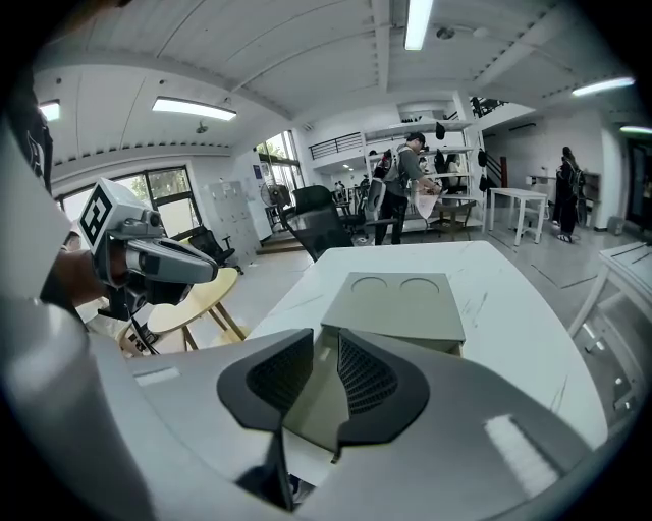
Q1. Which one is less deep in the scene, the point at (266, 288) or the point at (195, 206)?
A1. The point at (266, 288)

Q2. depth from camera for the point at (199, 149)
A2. 242 cm

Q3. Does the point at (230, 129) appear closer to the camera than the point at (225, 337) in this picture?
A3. No

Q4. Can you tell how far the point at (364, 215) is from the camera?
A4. 285 cm

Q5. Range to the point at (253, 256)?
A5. 358 cm

